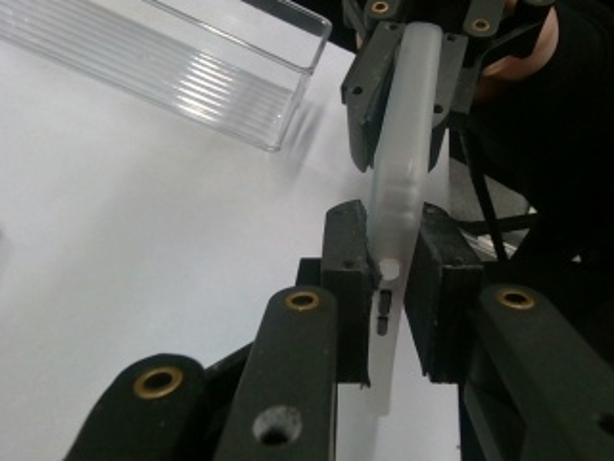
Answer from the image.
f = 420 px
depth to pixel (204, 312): 22.5 cm.
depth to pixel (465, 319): 7.5 cm.
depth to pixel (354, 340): 8.2 cm.
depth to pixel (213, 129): 31.8 cm.
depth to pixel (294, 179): 31.5 cm.
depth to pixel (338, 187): 32.7 cm.
